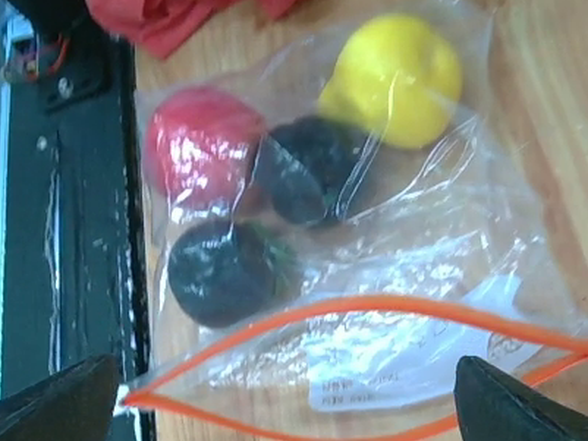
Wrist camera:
Reading the image line by line, starting at the top like a page of text, which of the orange zip strip or the red fruit seen at (203, 132) comes later?
=> the orange zip strip
A box must be placed so both the orange zip strip and the red fruit seen at (203, 132) are to its left in the image. Which one should it sit just beside, the orange zip strip or the red fruit seen at (203, 132)?
=> the orange zip strip
To drag the red fruit seen at (203, 132) toward the centre of the photo, which way should it be pulled, left or right?
=> right
In the horizontal range covered by the dark purple fruit seen at (310, 175) and the orange zip strip, is the dark purple fruit seen at (310, 175) at the right or left end?
=> left
